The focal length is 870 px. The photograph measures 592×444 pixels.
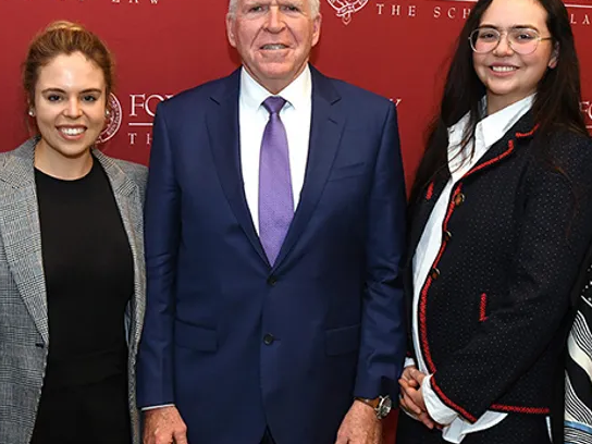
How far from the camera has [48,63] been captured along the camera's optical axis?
218cm

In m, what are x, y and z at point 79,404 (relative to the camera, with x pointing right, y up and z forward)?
(-0.54, -0.45, 2.14)

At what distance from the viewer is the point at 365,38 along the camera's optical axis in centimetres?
305

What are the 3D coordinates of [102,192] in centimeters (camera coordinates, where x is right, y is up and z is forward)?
(-51, 8, 227)

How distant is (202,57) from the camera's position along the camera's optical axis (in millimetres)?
2818

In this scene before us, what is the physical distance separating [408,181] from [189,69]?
951 millimetres

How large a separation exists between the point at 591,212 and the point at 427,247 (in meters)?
0.40

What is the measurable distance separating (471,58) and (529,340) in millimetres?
748

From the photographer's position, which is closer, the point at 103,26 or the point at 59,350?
the point at 59,350

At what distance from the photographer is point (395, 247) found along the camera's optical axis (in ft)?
7.38

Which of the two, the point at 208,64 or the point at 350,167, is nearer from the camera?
the point at 350,167

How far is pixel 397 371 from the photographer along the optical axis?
2231mm

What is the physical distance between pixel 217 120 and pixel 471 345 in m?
0.85

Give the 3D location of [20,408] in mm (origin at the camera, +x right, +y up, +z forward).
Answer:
(-671, -454, 2082)

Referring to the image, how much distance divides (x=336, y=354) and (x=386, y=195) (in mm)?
425

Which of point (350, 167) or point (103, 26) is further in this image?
point (103, 26)

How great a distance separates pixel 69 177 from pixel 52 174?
4 cm

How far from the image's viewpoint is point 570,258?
2019 mm

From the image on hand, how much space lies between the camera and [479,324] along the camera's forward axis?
6.77ft

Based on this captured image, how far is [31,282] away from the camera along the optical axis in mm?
2090

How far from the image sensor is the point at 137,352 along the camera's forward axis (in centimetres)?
222
